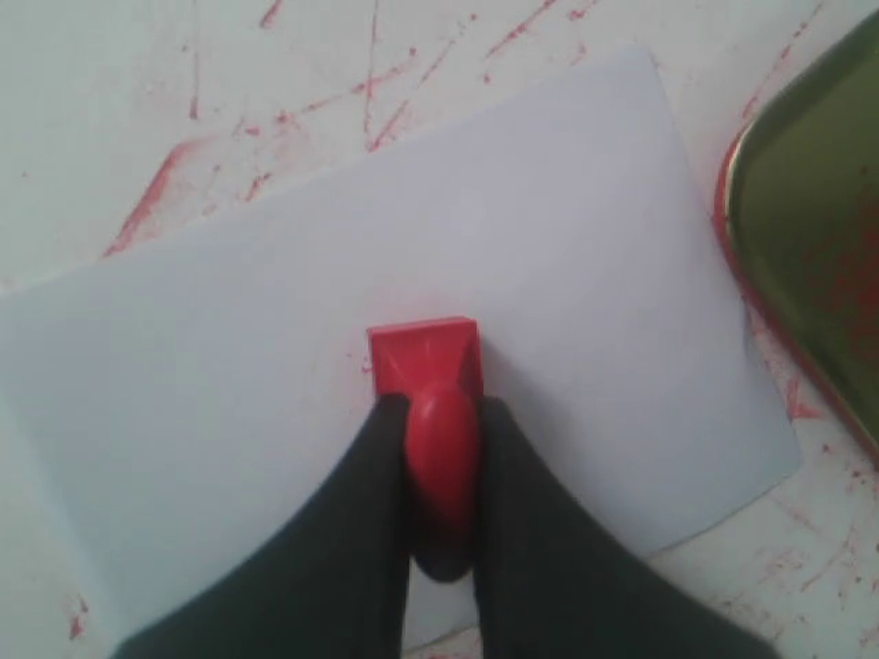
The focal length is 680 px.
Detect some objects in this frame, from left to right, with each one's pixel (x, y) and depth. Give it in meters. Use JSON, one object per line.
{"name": "white paper sheet", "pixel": [179, 398], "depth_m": 0.137}
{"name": "green metal tray", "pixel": [797, 206], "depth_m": 0.157}

